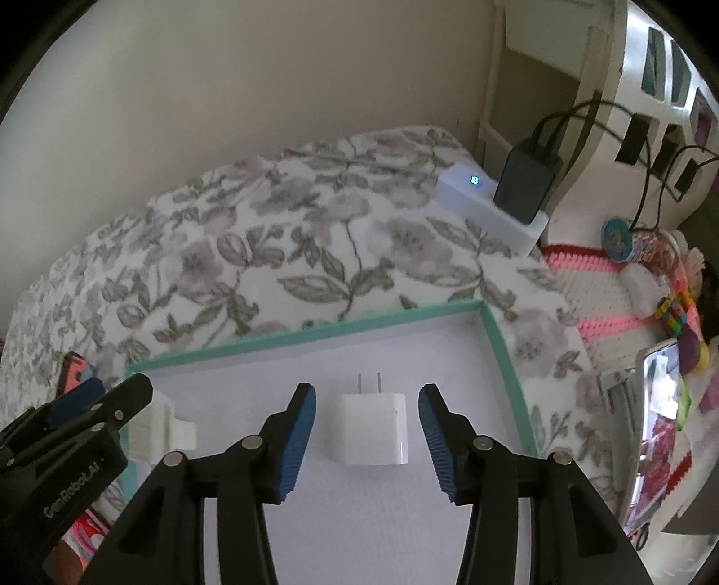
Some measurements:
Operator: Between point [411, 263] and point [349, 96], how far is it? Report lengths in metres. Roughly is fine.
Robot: 0.31 metres
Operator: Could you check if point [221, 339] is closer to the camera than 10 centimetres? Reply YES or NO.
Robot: NO
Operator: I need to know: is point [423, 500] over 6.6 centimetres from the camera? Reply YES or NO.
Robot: YES
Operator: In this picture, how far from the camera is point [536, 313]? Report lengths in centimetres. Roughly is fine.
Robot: 20 centimetres
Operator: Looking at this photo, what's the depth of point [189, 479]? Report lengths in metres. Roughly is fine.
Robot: 0.05 metres
